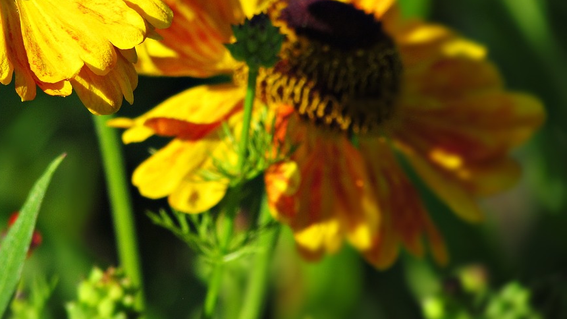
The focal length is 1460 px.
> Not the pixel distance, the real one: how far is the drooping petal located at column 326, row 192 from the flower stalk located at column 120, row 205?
From the drooping petal located at column 326, row 192 to the flower stalk located at column 120, row 205 it is 27 mm.
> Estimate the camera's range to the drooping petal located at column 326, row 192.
The camera depth at the drooping petal located at column 326, row 192 is 183 mm.
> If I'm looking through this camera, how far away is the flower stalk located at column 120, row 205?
In camera coordinates, the flower stalk located at column 120, row 205 has a depth of 174 mm.
